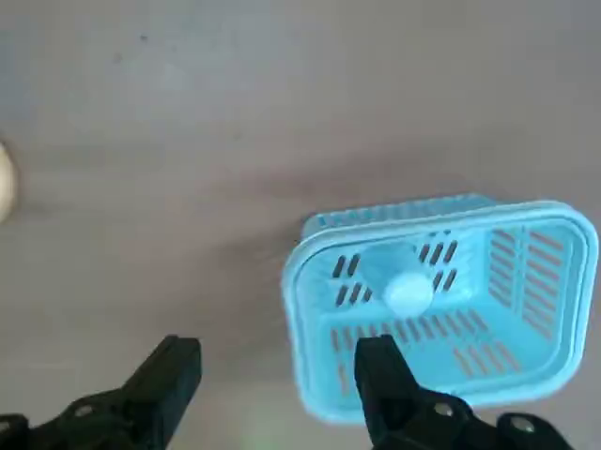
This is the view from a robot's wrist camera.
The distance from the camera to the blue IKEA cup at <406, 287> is 388 mm.
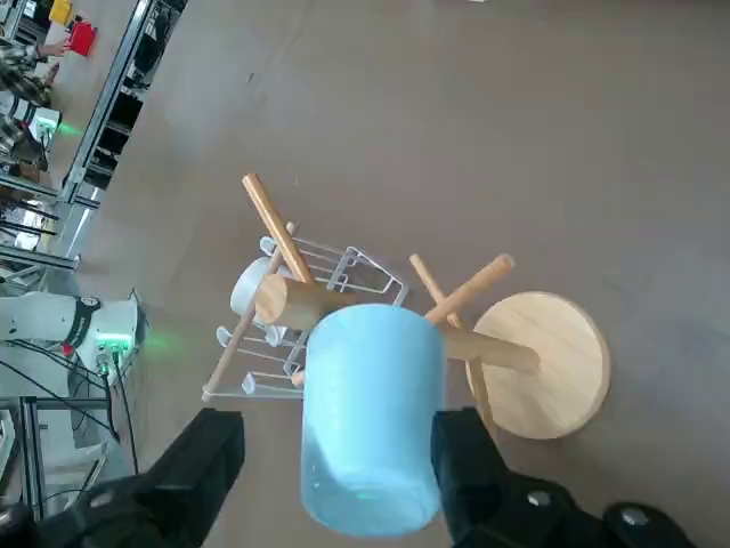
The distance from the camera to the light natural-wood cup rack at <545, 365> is 444 mm.
